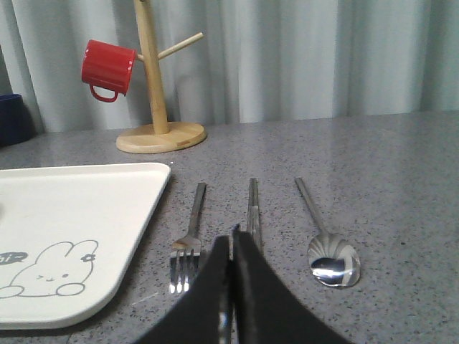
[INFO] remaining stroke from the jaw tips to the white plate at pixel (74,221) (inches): 8.4
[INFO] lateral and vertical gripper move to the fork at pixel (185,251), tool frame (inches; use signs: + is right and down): -1.4, 3.4
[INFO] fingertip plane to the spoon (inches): 4.8
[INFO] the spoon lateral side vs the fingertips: right
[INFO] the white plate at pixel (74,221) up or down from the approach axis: down
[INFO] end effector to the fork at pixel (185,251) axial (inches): 5.2
